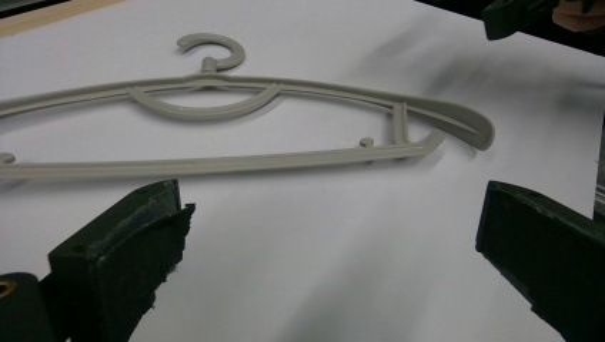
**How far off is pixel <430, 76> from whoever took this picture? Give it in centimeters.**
Looks like 30.7 centimeters.

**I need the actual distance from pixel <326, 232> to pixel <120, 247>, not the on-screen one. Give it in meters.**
Estimated: 0.134 meters.

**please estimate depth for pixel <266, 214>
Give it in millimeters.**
It's 190 millimeters away.

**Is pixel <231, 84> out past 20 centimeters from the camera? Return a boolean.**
true

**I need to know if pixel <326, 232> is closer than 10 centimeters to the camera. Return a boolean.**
false

